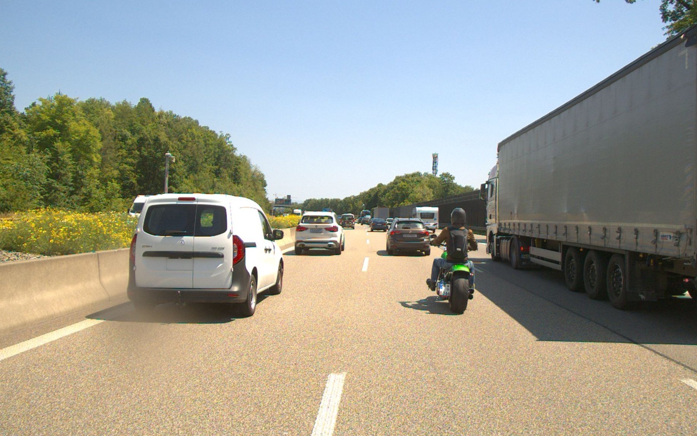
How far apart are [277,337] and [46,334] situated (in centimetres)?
299

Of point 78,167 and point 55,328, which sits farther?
point 78,167

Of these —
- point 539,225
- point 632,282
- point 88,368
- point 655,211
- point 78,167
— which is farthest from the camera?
point 78,167

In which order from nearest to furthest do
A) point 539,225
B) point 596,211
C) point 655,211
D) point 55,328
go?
1. point 55,328
2. point 655,211
3. point 596,211
4. point 539,225

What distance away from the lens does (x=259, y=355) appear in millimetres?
6855

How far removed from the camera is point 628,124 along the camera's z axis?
10.3 meters

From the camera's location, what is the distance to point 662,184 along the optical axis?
903 centimetres

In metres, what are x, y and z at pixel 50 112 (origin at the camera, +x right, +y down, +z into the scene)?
(-34.22, -11.52, 70.40)

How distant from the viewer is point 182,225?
8009 mm

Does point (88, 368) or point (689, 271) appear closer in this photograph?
point (88, 368)

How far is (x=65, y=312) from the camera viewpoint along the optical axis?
29.8 ft

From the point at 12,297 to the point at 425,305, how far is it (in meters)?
6.40

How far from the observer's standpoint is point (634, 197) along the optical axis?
1004 centimetres

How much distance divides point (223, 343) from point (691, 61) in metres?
7.08

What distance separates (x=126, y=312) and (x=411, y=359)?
4.33 meters

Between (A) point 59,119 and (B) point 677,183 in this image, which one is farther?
(A) point 59,119

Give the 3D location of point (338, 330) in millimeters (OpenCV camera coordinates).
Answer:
(-134, 1457, 8356)

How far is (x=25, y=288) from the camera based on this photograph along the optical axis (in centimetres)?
842

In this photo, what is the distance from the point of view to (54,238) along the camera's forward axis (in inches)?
433

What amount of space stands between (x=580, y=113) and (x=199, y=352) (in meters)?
9.63

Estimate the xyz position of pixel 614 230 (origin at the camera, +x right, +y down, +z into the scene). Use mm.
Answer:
(4701, 217, 10770)

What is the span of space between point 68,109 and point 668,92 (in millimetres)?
71783

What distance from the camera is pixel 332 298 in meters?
11.6
